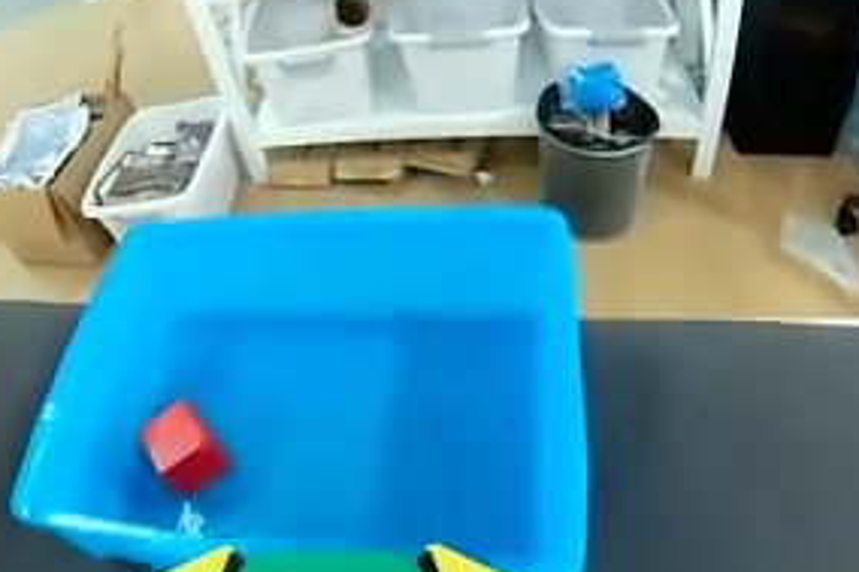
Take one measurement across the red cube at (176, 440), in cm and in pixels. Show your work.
Actual span: about 4.2 cm
Edges: (158, 416), (211, 487)
Span in pixels = sqrt((211 - 158)^2 + (487 - 416)^2) = 89 px
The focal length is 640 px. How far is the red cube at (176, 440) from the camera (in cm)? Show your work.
Depth = focal length * actual span / span in pixels = 640 * 4.2 / 89 = 30.2 cm
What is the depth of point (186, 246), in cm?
32.3
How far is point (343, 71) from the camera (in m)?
1.327
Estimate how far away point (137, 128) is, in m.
1.599
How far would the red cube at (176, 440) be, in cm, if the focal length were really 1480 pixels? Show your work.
Depth = focal length * actual span / span in pixels = 1480 * 4.2 / 89 = 69.8 cm
